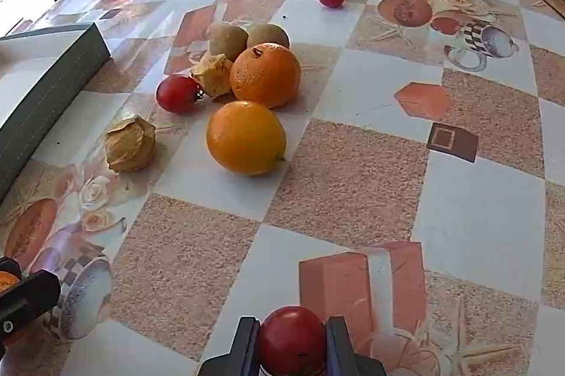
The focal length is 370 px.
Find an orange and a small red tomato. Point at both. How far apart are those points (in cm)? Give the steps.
Orange: pixel (244, 134), depth ≈ 15.3 cm
Small red tomato: pixel (290, 333), depth ≈ 10.7 cm
Gap across the image ≈ 7.5 cm
Depth gap = 15.3 - 10.7 = 4.6 cm
Straight-line distance = √(gap across the image² + depth gap²) = √(7.5² + 4.6²) = 8.8 cm
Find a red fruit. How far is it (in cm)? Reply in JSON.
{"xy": [177, 91], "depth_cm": 18.7}
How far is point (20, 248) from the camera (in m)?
0.176
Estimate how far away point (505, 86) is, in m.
0.184
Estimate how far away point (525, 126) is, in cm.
16.9
